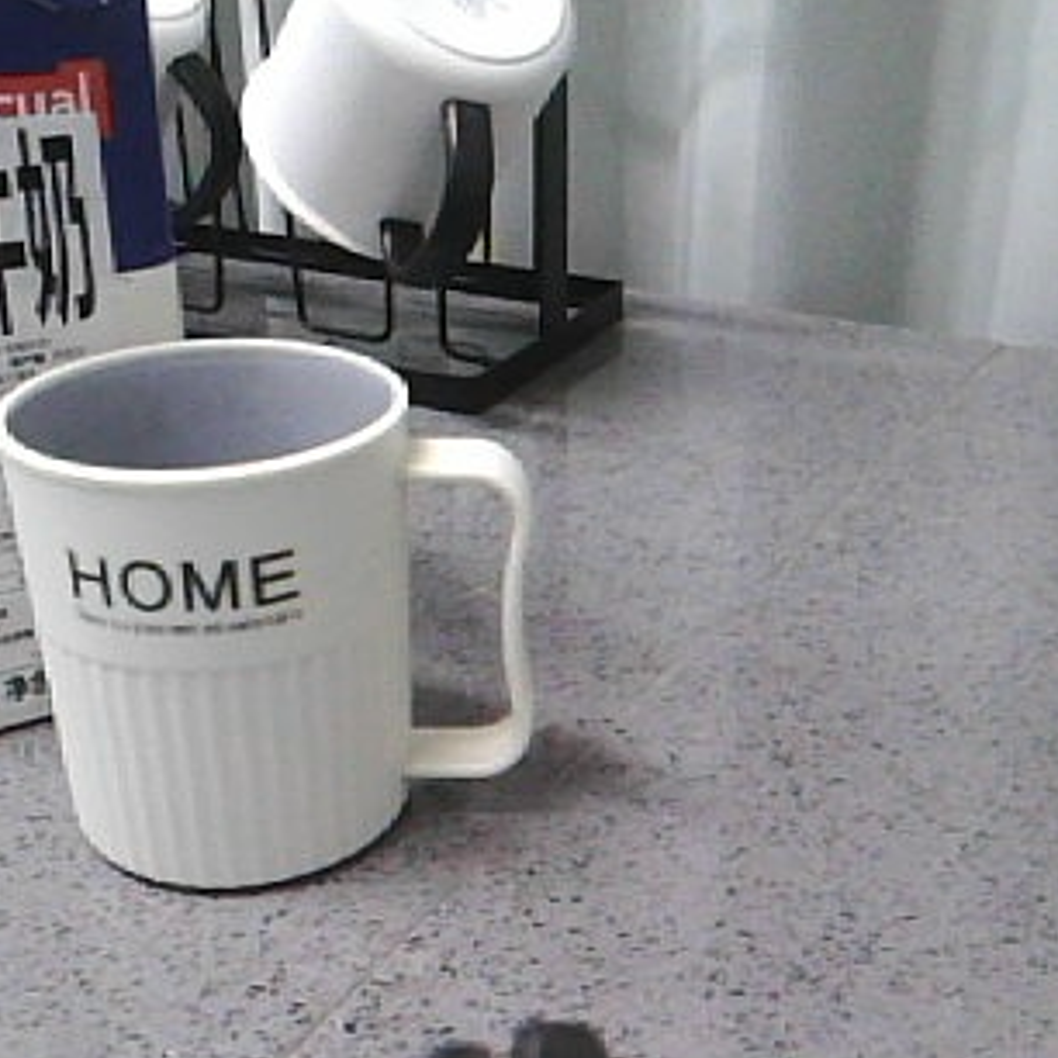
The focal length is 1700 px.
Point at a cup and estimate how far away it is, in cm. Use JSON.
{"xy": [236, 606], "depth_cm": 32.2}
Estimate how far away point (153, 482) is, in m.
0.306
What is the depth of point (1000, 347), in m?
0.660
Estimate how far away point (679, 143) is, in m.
0.712
